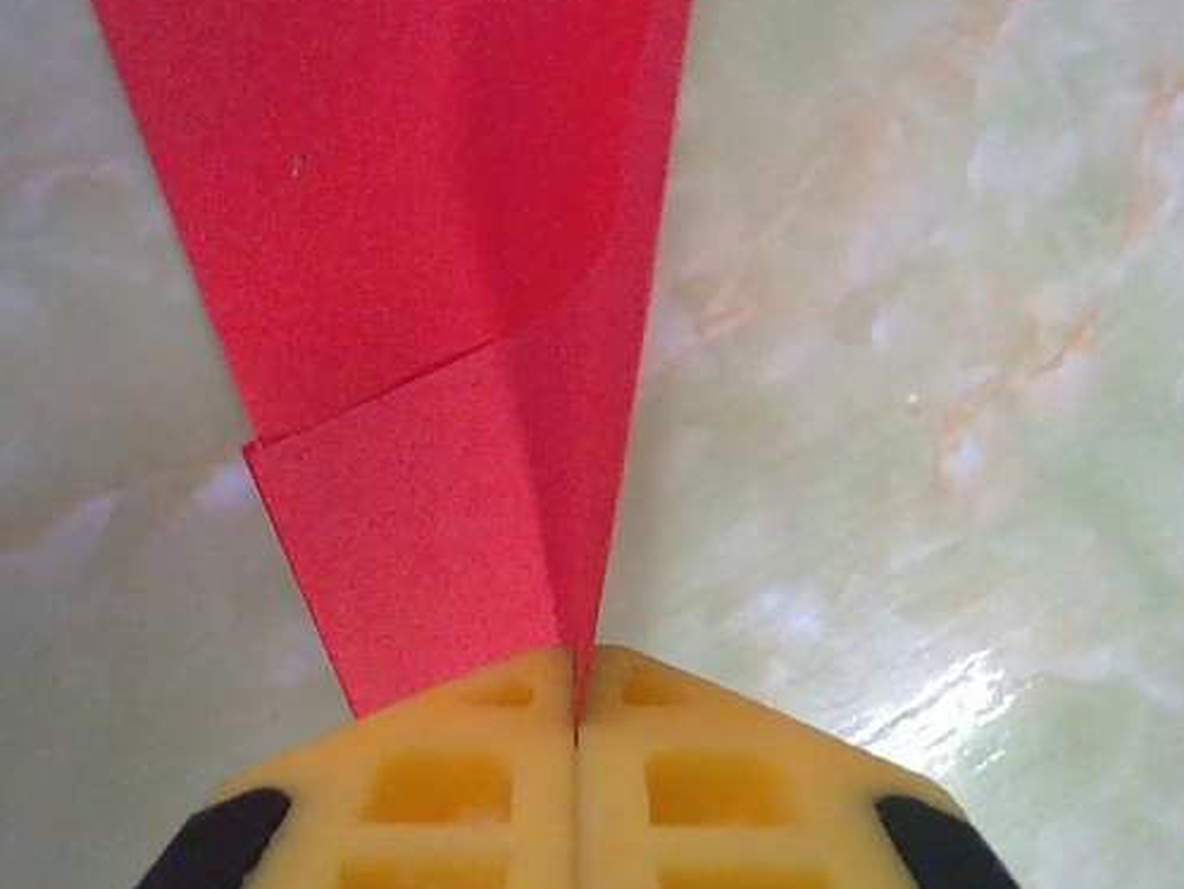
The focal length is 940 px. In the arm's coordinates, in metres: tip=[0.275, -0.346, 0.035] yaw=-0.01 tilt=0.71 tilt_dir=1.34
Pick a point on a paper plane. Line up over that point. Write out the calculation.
Paper plane: pixel (437, 203)
Where the gripper would land: (549, 617)
Gap right in the picture ≈ -0.016 m
Gap up in the picture ≈ 0.051 m
Picture right, in the arm's axes = (cos(yaw), sin(yaw)) = (cos(-0.01), sin(-0.01)) = (1.000, -0.010)
Picture up, in the arm's axes = (-sin(yaw), cos(yaw)) = (0.010, 1.000)
Move = gap right * picture right + gap up * picture up = -0.016 * (1.000, -0.010) + 0.051 * (0.010, 1.000) = (-0.015, 0.051) m
Goal = tip + move = (0.275, -0.346) + (-0.015, 0.051) = (0.260, -0.295) m
Length of the move = sqrt((-0.015)^2 + 0.051^2) = 0.053 m
Lined up already (within 0.02 m)? 0.053 >= 0.02, so no
